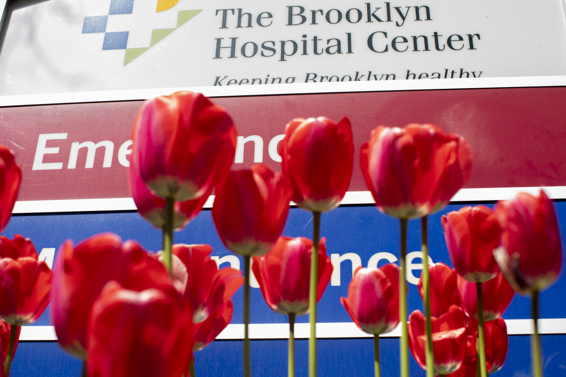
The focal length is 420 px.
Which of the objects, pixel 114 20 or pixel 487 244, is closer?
pixel 487 244

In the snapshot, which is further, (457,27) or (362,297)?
(457,27)

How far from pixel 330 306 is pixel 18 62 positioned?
2.98 ft

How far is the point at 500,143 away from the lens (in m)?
0.78

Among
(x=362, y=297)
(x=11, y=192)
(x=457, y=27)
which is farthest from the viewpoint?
(x=457, y=27)

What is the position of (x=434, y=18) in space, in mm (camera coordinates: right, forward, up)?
(346, 952, 388)

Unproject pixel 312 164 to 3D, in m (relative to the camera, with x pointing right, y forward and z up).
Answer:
(0.02, 0.21, 0.01)

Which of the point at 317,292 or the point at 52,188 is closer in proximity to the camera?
the point at 317,292

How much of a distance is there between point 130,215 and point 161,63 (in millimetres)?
377

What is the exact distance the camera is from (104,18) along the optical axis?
3.34 feet

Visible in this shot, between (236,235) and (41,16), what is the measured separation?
1.11 meters

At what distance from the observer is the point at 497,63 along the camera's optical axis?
2.92ft

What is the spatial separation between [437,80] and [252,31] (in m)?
0.43

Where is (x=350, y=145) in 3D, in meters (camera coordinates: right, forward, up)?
(0.04, 0.22, 0.02)

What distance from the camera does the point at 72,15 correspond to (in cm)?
103

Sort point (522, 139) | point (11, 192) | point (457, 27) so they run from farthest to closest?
1. point (457, 27)
2. point (522, 139)
3. point (11, 192)

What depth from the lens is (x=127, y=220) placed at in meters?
0.78

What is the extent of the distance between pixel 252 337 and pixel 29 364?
37 centimetres

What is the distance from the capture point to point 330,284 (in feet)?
2.35

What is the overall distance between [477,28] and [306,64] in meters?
0.39

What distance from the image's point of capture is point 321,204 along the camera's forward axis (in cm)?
21

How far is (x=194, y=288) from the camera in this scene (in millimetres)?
233

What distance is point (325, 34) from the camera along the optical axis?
957 millimetres
